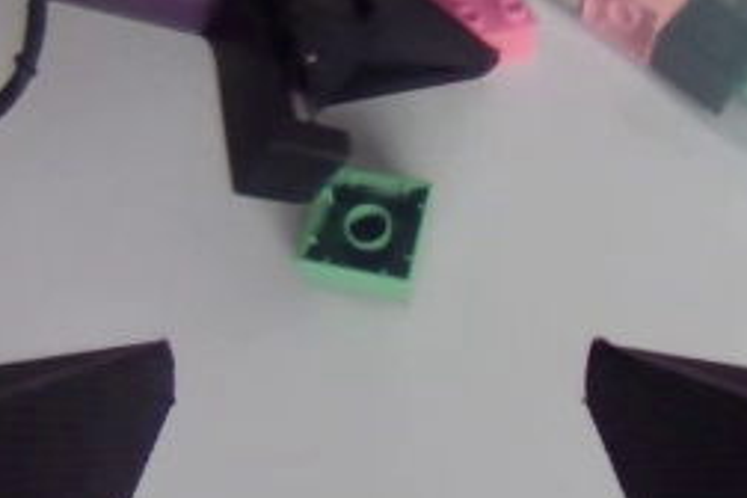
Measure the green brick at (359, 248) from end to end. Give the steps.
True size ≈ 3.6 cm
Opposite edges: (350, 293), (375, 174)
Size in pixels = √((375 - 350)² + (293 - 174)²) = 122 px
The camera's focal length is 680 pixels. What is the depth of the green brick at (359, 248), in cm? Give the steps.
Distance from the camera = focal length · true size / size in pixels = 680 · 3.6 / 122 = 20.1 cm
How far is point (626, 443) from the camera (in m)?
0.10
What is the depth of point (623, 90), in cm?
23.3
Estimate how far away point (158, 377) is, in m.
0.11
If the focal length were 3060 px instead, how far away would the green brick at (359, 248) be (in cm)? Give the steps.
Distance from the camera = focal length · true size / size in pixels = 3060 · 3.6 / 122 = 90.3 cm
